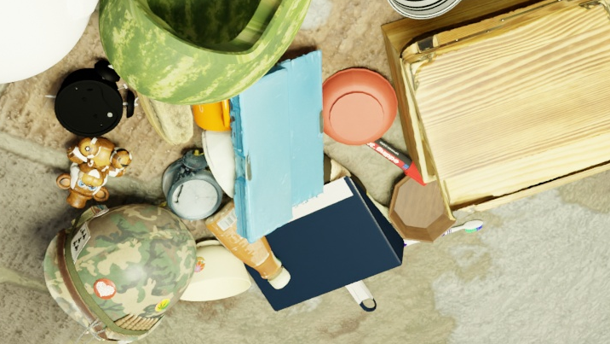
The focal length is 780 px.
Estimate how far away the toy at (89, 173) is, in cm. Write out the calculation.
Edges: (110, 140), (69, 204)
True size: about 10.7 cm
Apparent size = sqrt((110 - 69)^2 + (204 - 140)^2) = 76 px
Depth = focal length * true size / apparent size = 780 * 10.7 / 76 = 109.8 cm
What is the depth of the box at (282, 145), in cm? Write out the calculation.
Edges: (319, 51), (248, 241)
True size: about 27.5 cm
Apparent size = sqrt((319 - 248)^2 + (241 - 51)^2) = 203 px
Depth = focal length * true size / apparent size = 780 * 27.5 / 203 = 105.7 cm
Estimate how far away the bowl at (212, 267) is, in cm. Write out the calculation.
Edges: (188, 284), (253, 284)
True size: about 10.2 cm
Apparent size = 253 - 188 = 65 px
Depth = focal length * true size / apparent size = 780 * 10.2 / 65 = 122.4 cm
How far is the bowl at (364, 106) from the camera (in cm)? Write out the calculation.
Edges: (359, 67), (359, 145)
True size: about 11.2 cm
Apparent size = 145 - 67 = 78 px
Depth = focal length * true size / apparent size = 780 * 11.2 / 78 = 112.0 cm
